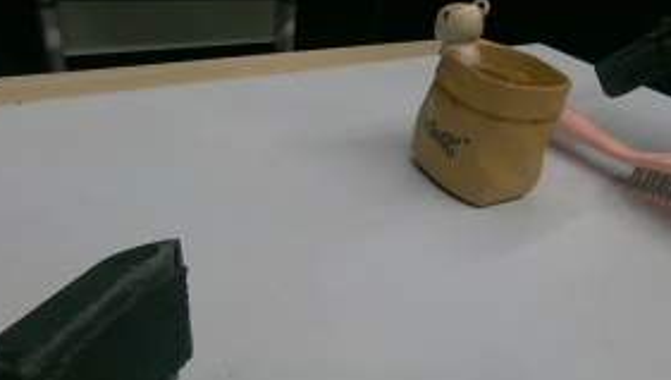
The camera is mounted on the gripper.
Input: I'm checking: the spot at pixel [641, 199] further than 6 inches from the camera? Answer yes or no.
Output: Yes.
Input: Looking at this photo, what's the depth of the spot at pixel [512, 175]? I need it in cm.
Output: 29.5 centimeters.
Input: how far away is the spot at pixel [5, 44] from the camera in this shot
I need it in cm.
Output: 141.9 centimeters.
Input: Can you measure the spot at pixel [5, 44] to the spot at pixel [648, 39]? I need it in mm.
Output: 1513 millimeters.
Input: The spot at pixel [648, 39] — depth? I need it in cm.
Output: 34.8 centimeters.
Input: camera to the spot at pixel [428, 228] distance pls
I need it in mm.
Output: 283 millimeters.
